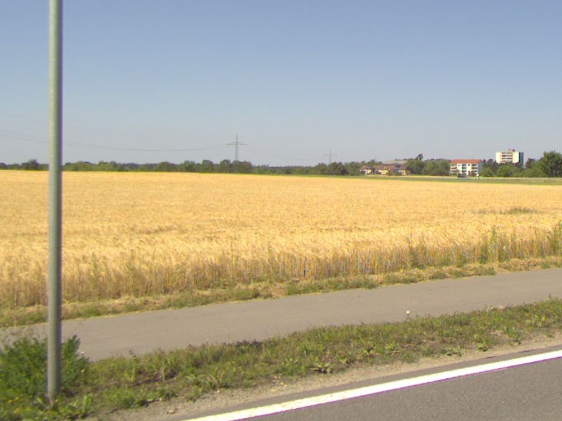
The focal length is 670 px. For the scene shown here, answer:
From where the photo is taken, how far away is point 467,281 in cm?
1158

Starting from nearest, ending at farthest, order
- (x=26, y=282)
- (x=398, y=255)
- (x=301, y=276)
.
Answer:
(x=26, y=282)
(x=301, y=276)
(x=398, y=255)

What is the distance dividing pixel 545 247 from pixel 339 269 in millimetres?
6055

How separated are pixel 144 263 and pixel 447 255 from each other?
21.4ft

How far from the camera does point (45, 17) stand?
424 cm

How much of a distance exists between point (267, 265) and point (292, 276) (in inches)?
29.6

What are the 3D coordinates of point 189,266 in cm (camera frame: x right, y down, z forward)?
(-159, 94, 1228)

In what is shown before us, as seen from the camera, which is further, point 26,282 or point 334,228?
point 334,228

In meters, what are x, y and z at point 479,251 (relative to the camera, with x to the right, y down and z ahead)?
(4.57, 0.91, 14.96)

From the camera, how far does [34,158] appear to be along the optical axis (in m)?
4.27

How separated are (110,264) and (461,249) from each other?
25.1 ft

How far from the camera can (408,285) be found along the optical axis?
11.6m

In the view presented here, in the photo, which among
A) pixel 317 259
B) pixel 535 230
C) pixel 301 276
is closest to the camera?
pixel 301 276

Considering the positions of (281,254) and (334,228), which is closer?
(281,254)

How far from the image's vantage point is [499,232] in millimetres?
15574

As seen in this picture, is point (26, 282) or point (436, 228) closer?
point (26, 282)

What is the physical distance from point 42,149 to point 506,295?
310 inches

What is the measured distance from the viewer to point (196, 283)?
39.7 feet

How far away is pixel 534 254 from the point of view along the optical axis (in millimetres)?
14980

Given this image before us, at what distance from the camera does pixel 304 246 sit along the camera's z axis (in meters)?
13.3

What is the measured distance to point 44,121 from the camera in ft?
14.3

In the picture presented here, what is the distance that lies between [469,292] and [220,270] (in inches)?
180

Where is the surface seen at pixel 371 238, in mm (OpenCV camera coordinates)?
(1922, 560, 13975)
